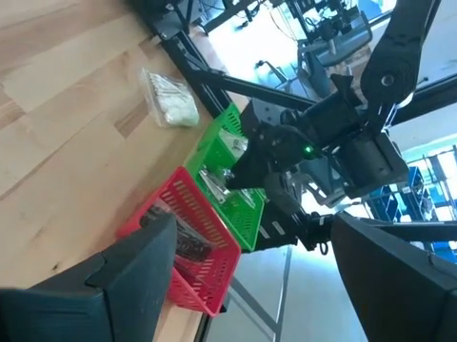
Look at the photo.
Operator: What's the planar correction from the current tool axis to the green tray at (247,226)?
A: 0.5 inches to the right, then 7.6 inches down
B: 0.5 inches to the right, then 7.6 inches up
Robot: A
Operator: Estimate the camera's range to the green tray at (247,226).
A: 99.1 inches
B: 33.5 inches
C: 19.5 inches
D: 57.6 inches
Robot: C
